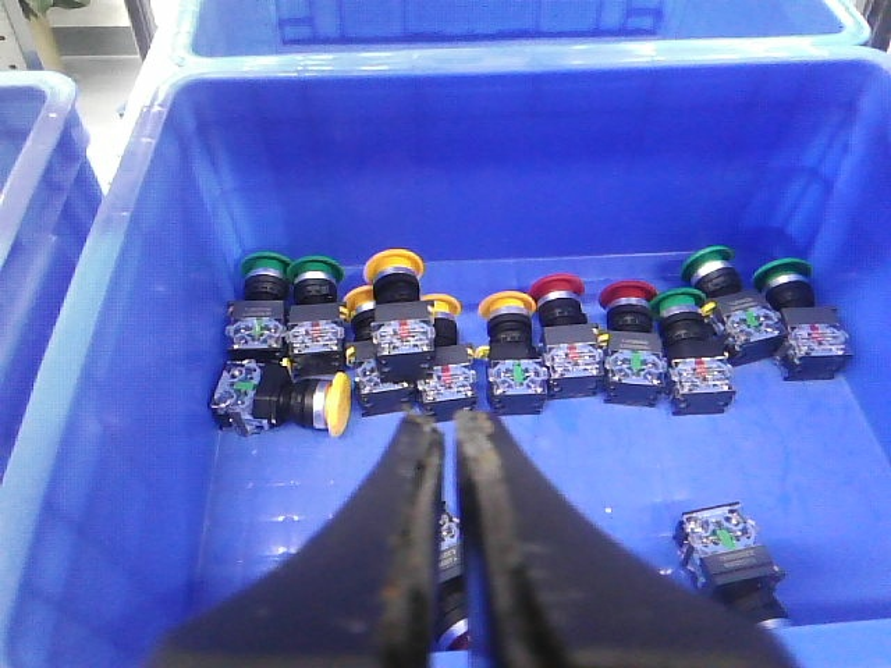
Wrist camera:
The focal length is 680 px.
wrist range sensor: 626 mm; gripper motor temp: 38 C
**Work out how far left or right the blue crate located at (125, 279) is from the claw. Measure in cm.**
With respect to the gripper tips, the lateral displacement of the blue crate located at (125, 279) is 13.6 cm left.

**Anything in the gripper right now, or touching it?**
A switch is partly hidden right at the jaws, but I can't tell from this view whether they're touching or gripping it.

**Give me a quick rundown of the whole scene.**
A blue plastic bin holds a batch of mushroom-head push-button switches with green, yellow and red caps, most of them grouped toward the far side. One yellow-capped switch lies on its side at the left, and two more switches are near the front, one of them partly hidden by the dark gripper jaws. Parts of other blue bins show to the left and behind.

**Along the direction of approach, how far does the blue crate located at (125, 279) lie ahead of the tips, in cm?**
Moving straight along its axis, the tool tip reaches the level of the blue crate located at (125, 279) after 18.9 cm.

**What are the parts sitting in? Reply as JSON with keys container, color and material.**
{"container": "bin", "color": "blue", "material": "plastic"}

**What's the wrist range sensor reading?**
The wrist range sensor reads 626 mm.

